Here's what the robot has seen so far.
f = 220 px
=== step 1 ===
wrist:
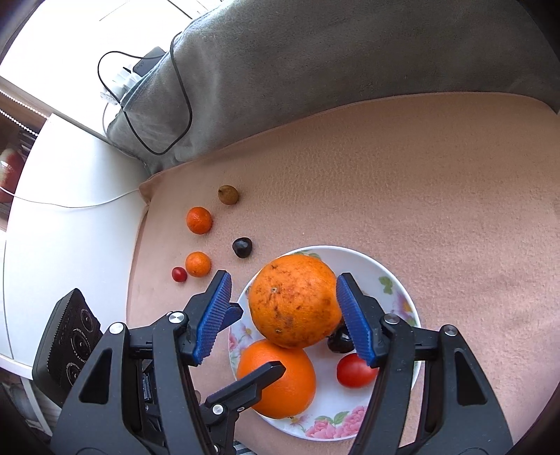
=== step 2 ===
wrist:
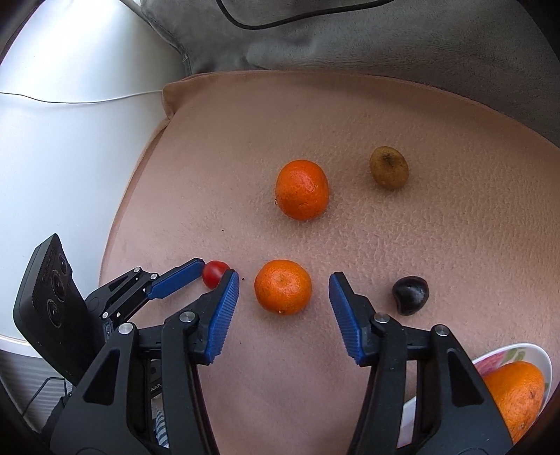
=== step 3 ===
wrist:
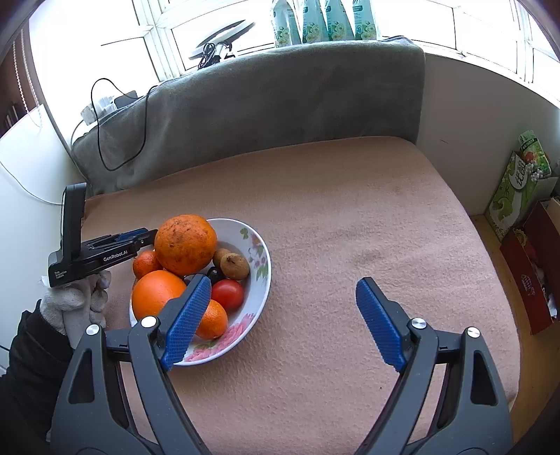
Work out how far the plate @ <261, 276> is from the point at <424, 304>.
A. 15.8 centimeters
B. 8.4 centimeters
A.
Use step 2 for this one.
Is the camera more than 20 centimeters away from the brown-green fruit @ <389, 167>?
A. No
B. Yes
A.
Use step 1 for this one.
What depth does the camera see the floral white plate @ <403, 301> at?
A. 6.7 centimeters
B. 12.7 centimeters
B.
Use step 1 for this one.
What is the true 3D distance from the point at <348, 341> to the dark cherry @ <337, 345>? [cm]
0.9 centimeters.
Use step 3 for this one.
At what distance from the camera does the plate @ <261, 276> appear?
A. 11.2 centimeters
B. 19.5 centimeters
B.
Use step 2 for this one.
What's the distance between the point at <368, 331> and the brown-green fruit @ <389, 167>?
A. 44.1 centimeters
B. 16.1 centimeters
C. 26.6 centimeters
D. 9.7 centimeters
D.
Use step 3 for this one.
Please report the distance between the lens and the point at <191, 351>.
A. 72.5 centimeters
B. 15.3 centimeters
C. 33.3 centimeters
B.
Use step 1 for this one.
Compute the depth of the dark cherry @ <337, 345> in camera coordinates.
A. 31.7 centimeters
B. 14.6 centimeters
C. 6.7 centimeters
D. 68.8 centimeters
B.
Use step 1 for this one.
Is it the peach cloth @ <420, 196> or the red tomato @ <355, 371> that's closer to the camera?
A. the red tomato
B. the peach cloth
A.
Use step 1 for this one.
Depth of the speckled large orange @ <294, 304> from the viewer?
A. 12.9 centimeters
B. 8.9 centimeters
A.
